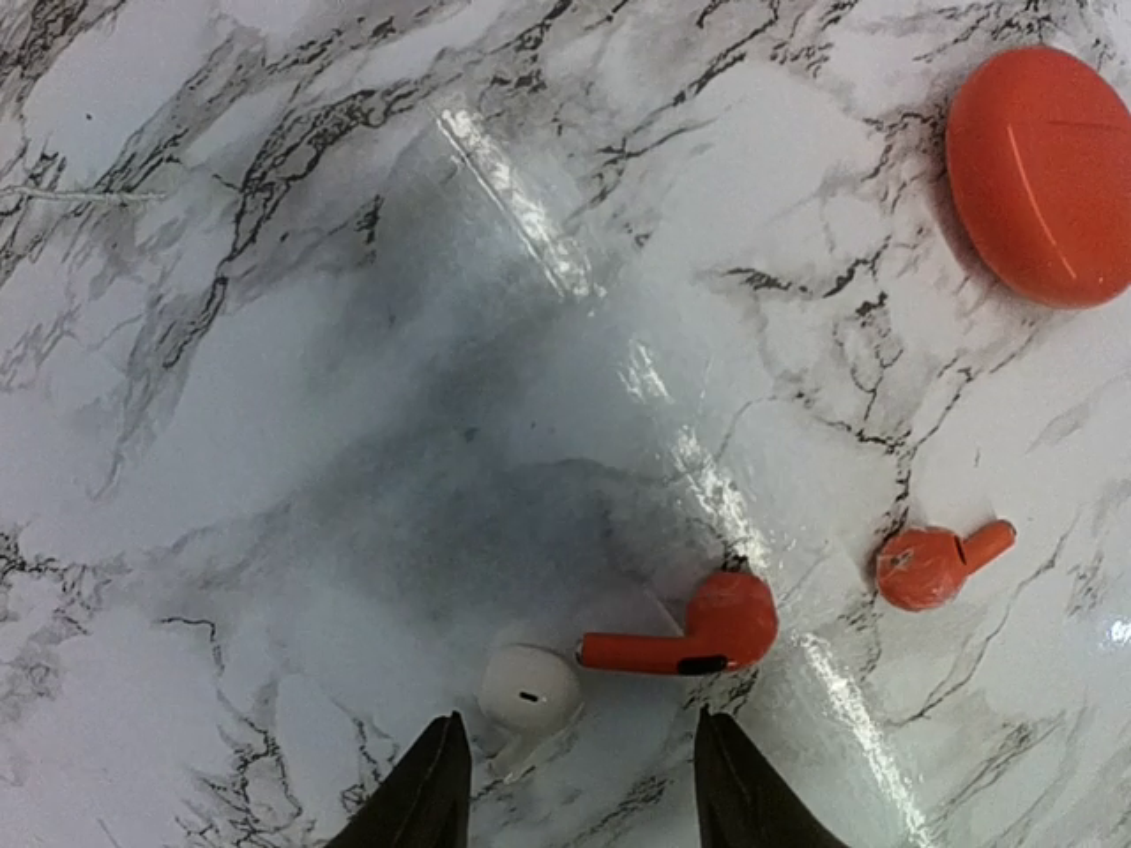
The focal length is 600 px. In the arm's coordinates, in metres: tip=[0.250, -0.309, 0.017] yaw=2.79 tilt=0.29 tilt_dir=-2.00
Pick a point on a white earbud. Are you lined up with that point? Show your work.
White earbud: at (532, 689)
Spot straight below the gripper: (581, 715)
Gap right in the picture ≈ -0.007 m
Gap up in the picture ≈ 0.011 m
Picture right, in the arm's axes = (cos(yaw), sin(yaw)) = (cos(2.79), sin(2.79)) = (-0.939, 0.344)
Picture up, in the arm's axes = (-sin(yaw), cos(yaw)) = (-0.344, -0.939)
Move = gap right × picture right + gap up × picture up = -0.007 × (-0.939, 0.344) + 0.011 × (-0.344, -0.939) = (0.003, -0.013) m
Target = tip + move = (0.250, -0.309) + (0.003, -0.013) = (0.253, -0.322) m
Distance to move = √(0.003² + (-0.013)²) = 0.013 m
Lined up (within 0.02 m)? 0.013 < 0.02, so yes
